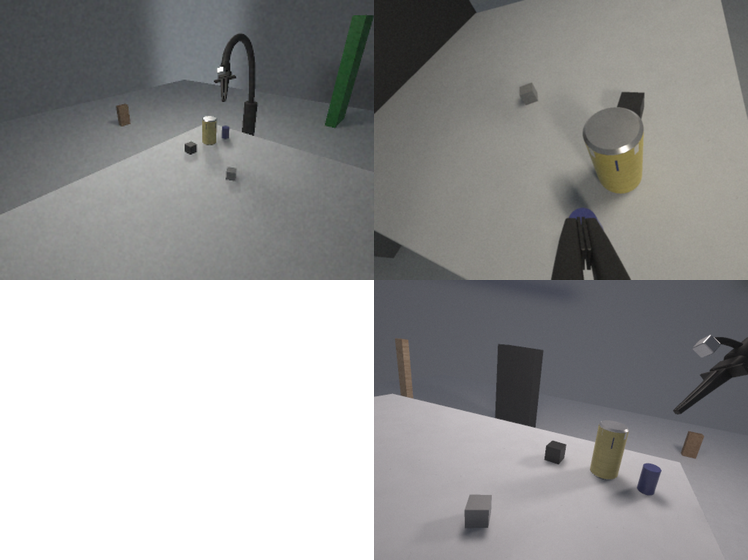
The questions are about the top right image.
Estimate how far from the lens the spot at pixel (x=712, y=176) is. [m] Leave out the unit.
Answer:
0.265
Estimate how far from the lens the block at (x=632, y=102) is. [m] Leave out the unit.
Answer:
0.332
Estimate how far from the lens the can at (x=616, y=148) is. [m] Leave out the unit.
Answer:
0.197
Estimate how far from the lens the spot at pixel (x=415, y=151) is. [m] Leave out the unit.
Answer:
0.515
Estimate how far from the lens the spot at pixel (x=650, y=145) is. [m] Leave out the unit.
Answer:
0.319
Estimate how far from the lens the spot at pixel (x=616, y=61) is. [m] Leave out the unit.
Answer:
0.471
